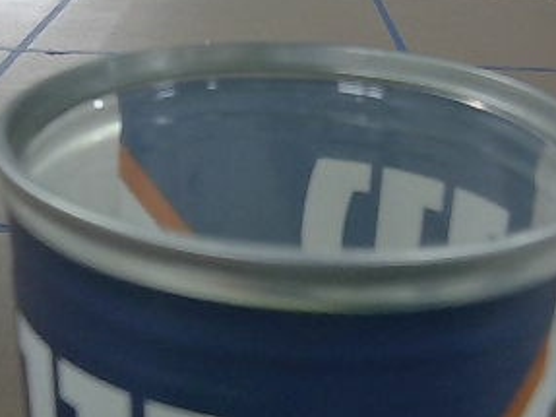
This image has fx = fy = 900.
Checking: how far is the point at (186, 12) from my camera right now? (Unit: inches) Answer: 42.7 in
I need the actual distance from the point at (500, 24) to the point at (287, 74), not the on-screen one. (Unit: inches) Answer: 38.0 in
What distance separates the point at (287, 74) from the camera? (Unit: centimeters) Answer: 20.5 cm
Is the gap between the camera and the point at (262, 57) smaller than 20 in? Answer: Yes
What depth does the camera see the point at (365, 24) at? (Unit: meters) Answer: 1.078 m
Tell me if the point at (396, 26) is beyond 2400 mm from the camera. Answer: No
